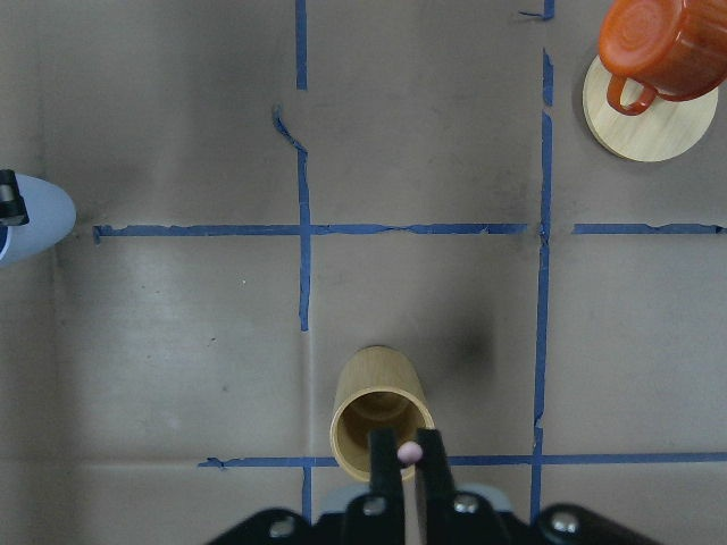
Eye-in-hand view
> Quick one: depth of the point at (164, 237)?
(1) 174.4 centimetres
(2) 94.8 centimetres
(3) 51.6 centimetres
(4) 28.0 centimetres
3
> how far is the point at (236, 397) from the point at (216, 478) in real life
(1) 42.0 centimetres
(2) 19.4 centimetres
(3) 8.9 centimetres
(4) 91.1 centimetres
3
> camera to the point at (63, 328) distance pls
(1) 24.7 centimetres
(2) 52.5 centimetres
2
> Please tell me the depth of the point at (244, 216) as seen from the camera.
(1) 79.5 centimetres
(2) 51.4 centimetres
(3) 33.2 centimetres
2
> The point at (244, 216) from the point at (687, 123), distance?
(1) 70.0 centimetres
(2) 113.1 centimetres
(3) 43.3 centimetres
3
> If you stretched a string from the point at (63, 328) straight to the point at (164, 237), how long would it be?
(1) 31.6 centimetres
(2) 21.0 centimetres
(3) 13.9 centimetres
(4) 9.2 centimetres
3
